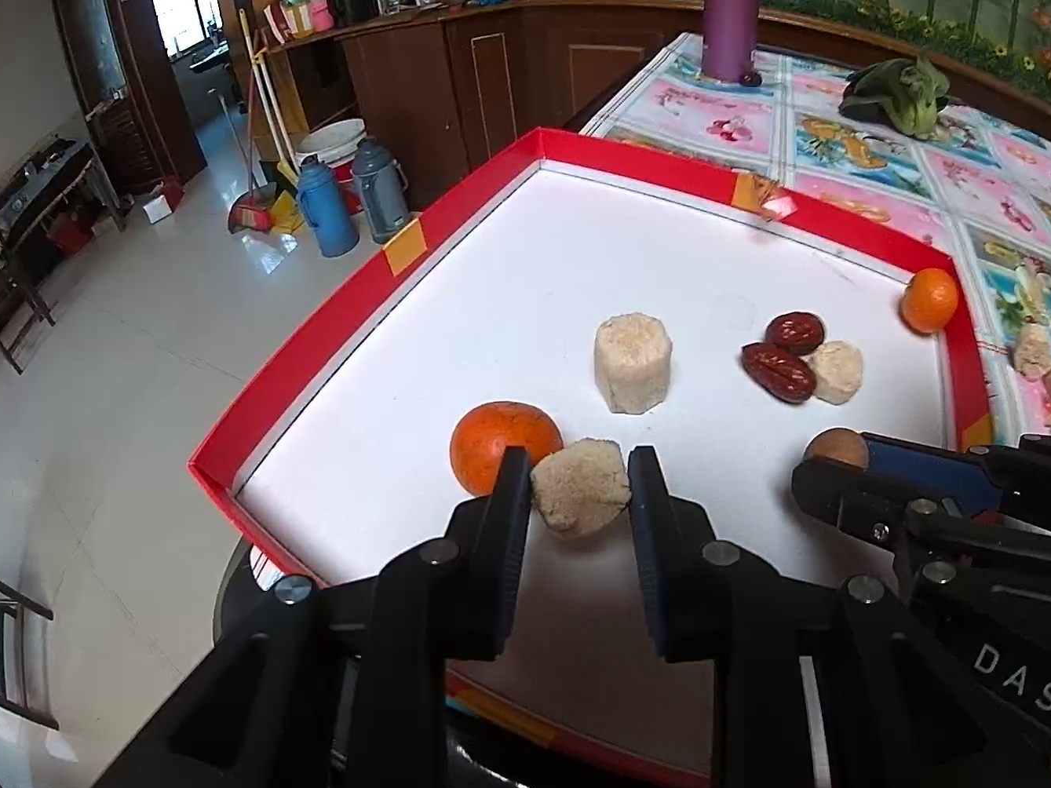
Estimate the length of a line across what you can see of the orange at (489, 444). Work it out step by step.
True size: about 3.1 cm
Endpoints: (452, 468), (544, 412)
Apparent size = sqrt((544 - 452)^2 + (468 - 412)^2) = 108 px
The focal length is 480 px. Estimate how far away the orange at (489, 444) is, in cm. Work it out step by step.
Distance = focal length * true size / apparent size = 480 * 3.1 / 108 = 13.8 cm
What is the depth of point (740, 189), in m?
0.240
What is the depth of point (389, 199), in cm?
143.7
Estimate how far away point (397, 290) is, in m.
0.204
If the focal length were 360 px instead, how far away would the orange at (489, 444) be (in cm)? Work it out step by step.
Distance = focal length * true size / apparent size = 360 * 3.1 / 108 = 10.3 cm
